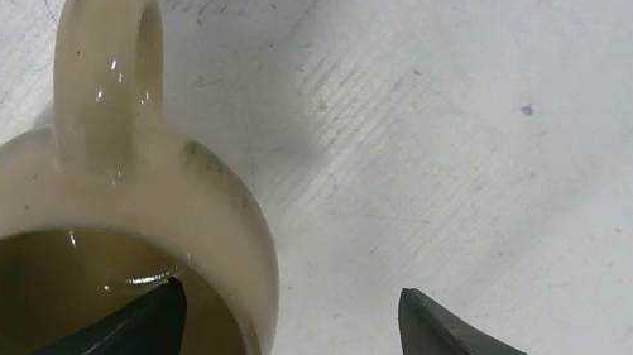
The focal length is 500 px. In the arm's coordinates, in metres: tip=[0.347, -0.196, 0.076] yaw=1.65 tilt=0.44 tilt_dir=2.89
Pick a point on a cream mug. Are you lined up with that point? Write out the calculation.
Cream mug: pixel (101, 204)
Going straight down, the gripper lands at: (272, 211)
Error right in the image ~ -0.043 m
Error up in the image ~ 0.041 m
Image right, in the arm's axes = (cos(yaw), sin(yaw)) = (cos(1.65), sin(1.65)) = (-0.079, 0.997)
Image up, in the arm's axes = (-sin(yaw), cos(yaw)) = (-0.997, -0.079)
Move = error right * image right + error up * image up = -0.043 * (-0.079, 0.997) + 0.041 * (-0.997, -0.079) = (-0.037, -0.046) m
Target = tip + move = (0.347, -0.196) + (-0.037, -0.046) = (0.310, -0.242) m
Length of the move = sqrt((-0.037)**2 + (-0.046)**2) = 0.059 m
Lined up (within 0.02 m)? 0.059 >= 0.02, so no
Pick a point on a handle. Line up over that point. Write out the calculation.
Handle: pixel (108, 70)
Going straight down, the gripper lands at: (272, 211)
Error right in the image ~ -0.040 m
Error up in the image ~ 0.067 m
Image right, in the arm's axes = (cos(yaw), sin(yaw)) = (cos(1.65), sin(1.65)) = (-0.079, 0.997)
Image up, in the arm's axes = (-sin(yaw), cos(yaw)) = (-0.997, -0.079)
Move = error right * image right + error up * image up = -0.040 * (-0.079, 0.997) + 0.067 * (-0.997, -0.079) = (-0.064, -0.045) m
Target = tip + move = (0.347, -0.196) + (-0.064, -0.045) = (0.283, -0.241) m
Length of the move = sqrt((-0.064)**2 + (-0.045)**2) = 0.078 m
Lined up already (within 0.02 m)? 0.078 >= 0.02, so no
